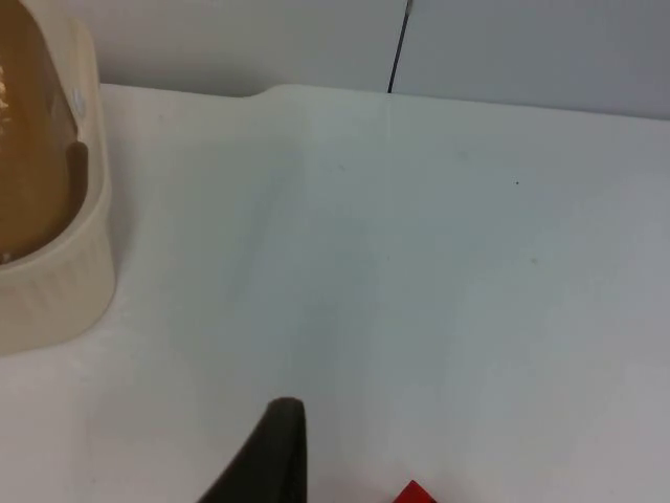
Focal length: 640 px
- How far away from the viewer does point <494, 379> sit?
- Close to 20.4 inches.
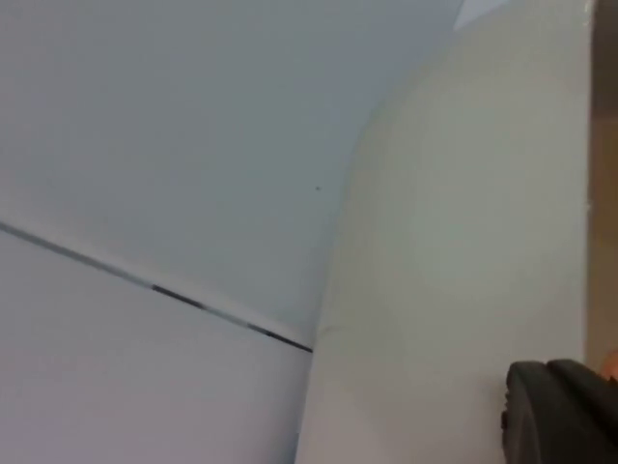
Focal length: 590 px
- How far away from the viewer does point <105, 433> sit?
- Close to 13.9 inches.
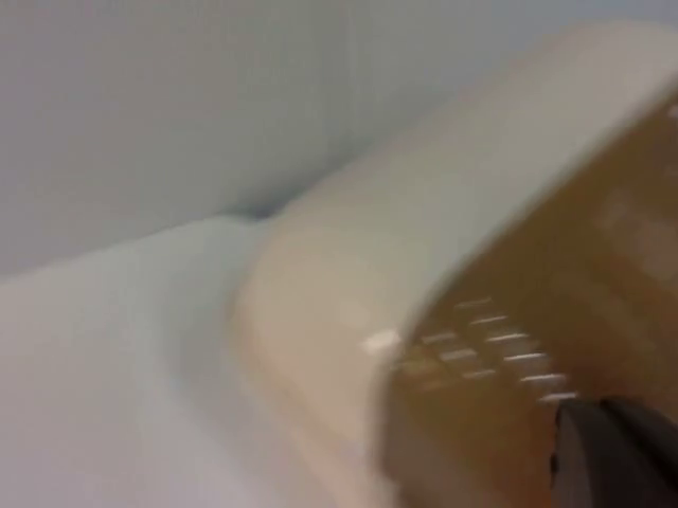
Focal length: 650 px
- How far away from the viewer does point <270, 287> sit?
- Close to 12.6 inches.
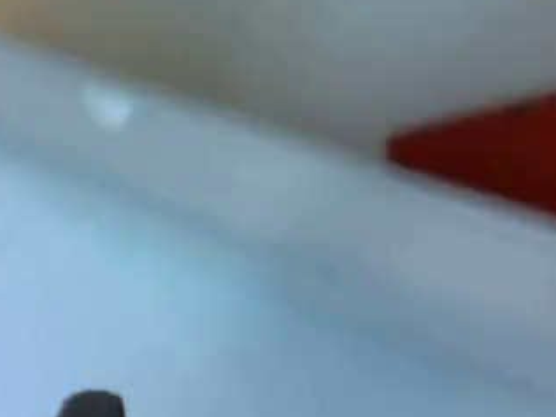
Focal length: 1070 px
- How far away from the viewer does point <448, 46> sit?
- Close to 13.9 inches.
